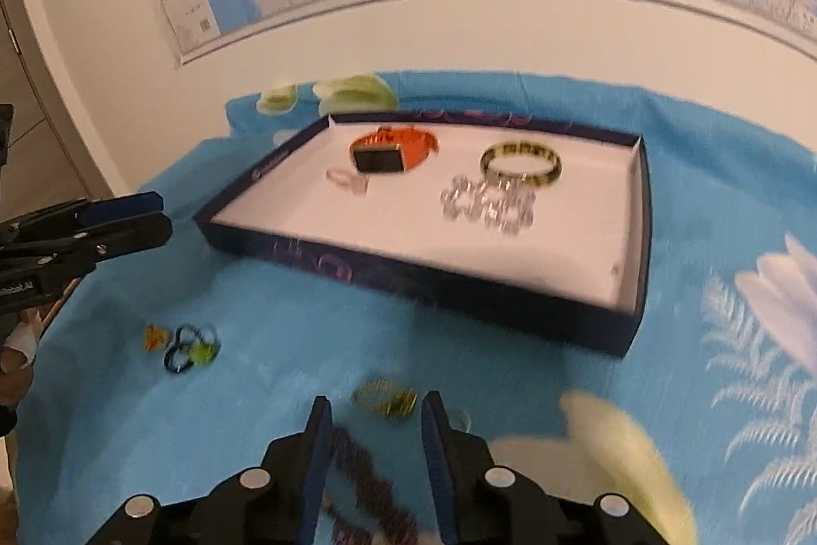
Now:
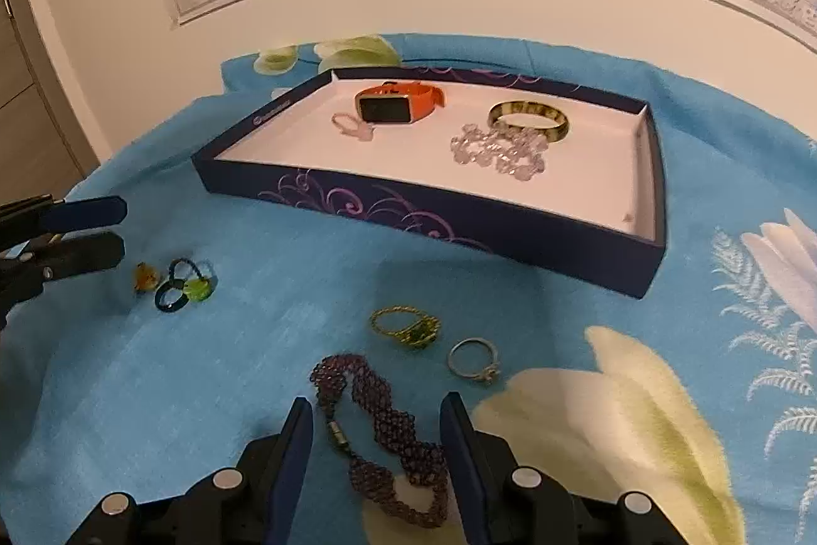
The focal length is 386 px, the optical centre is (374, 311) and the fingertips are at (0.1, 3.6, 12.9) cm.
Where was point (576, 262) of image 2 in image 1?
[556, 324]
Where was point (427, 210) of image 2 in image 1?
[412, 278]
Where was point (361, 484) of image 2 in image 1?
[343, 542]
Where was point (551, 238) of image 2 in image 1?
[530, 304]
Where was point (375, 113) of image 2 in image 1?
[370, 162]
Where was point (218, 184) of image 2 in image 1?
[220, 243]
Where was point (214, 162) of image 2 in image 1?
[213, 225]
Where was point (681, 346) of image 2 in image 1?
[659, 407]
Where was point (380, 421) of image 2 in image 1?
[362, 487]
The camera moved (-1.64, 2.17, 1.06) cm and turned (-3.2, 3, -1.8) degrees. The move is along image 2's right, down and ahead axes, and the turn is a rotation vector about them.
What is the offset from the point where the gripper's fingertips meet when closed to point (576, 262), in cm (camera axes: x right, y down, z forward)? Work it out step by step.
In image 1: (556, 324)
Lens distortion: too large to triangulate
Depth ~ 14.6 cm
Right of the camera ~ 8.5 cm
Down from the camera ~ -2.1 cm
From the fingertips = (right, down, depth) - fingertips = (8.5, -2.1, 14.6) - (0.1, 3.6, 12.9) = (8.4, -5.7, 1.7) cm
Is that point where the fingertips would close? no
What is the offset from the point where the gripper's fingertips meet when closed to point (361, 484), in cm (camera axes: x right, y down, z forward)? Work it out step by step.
In image 1: (343, 542)
Lens distortion: too large to triangulate
Depth ~ 11.7 cm
Right of the camera ~ -0.4 cm
Down from the camera ~ 5.6 cm
From the fingertips = (right, down, depth) - fingertips = (-0.4, 5.6, 11.7) - (0.1, 3.6, 12.9) = (-0.5, 2.0, -1.2) cm
Is that point where the fingertips would close? maybe
